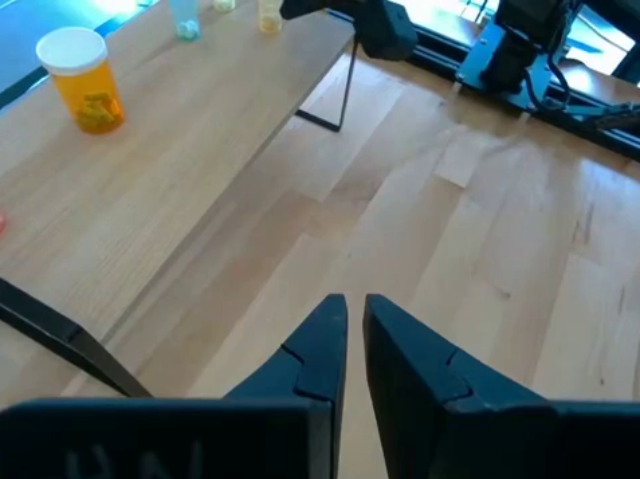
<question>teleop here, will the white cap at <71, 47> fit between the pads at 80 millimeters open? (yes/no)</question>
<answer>Yes.</answer>
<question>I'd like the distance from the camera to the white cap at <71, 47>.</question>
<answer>301 millimeters.</answer>
